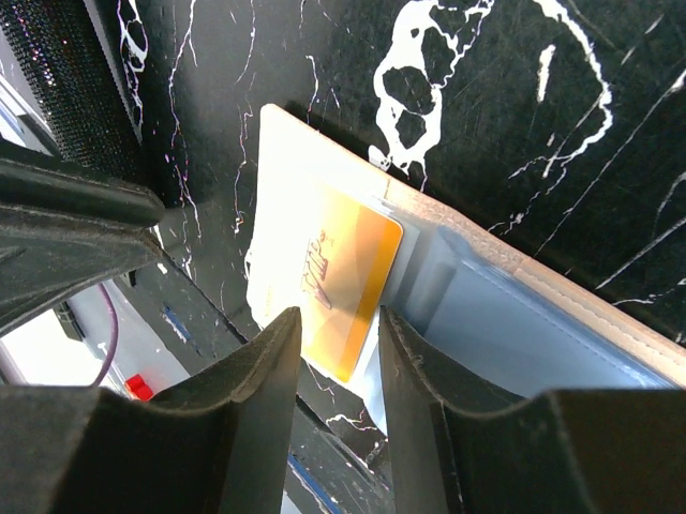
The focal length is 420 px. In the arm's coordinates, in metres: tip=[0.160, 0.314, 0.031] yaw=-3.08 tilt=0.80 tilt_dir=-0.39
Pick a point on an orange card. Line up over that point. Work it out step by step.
Orange card: at (343, 273)
Spot straight below the gripper: (355, 306)
Offset right in the image ~ -0.005 m
Offset up in the image ~ 0.011 m
Image right, in the arm's axes = (cos(yaw), sin(yaw)) = (cos(-3.08), sin(-3.08)) = (-0.998, -0.062)
Image up, in the arm's axes = (-sin(yaw), cos(yaw)) = (0.062, -0.998)
Move = offset right * image right + offset up * image up = -0.005 * (-0.998, -0.062) + 0.011 * (0.062, -0.998) = (0.006, -0.011) m
Target = tip + move = (0.160, 0.314) + (0.006, -0.011) = (0.166, 0.303) m
Length of the move = sqrt(0.006**2 + (-0.011)**2) = 0.013 m
Lined up already (within 0.02 m)? 0.013 < 0.02, so yes
